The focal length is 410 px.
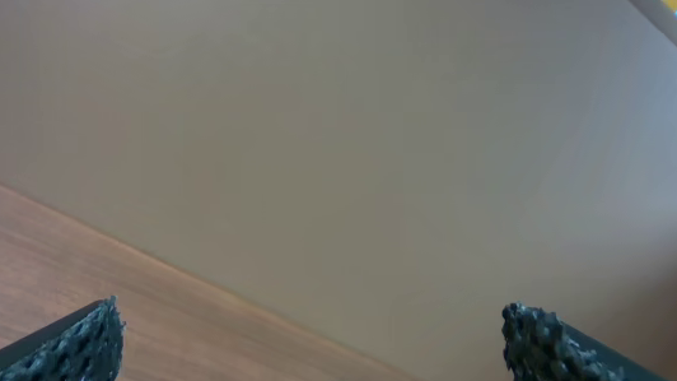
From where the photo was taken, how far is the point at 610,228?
2.463 feet

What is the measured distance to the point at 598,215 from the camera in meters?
0.740

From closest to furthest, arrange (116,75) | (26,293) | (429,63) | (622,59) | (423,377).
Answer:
(26,293) → (116,75) → (429,63) → (622,59) → (423,377)

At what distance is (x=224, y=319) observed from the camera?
0.592 meters

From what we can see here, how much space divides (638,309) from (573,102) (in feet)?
1.462

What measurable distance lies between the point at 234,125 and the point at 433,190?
0.329 m

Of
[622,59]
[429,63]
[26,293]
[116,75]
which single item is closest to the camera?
[26,293]

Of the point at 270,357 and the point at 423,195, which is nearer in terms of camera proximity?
the point at 270,357

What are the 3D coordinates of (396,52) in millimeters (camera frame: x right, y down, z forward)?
(85, -201, 603)

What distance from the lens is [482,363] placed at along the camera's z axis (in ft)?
2.600

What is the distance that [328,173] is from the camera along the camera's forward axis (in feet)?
2.104

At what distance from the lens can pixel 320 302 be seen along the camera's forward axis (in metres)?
0.701

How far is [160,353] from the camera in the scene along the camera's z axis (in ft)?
1.525

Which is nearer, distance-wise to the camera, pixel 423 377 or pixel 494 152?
pixel 494 152

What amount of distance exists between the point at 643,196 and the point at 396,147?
46.6 centimetres

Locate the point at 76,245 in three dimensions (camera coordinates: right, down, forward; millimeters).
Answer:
(-351, 73, 540)

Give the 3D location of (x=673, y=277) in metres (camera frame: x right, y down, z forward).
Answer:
(0.638, 0.165, 0.807)

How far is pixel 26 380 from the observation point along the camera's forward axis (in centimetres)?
6.6

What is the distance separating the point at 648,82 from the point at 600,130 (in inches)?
4.14

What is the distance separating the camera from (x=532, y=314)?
9.3 centimetres

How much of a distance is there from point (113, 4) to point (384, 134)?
415 mm

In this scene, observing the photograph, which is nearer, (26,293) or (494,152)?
(26,293)

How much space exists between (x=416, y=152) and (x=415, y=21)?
194 mm
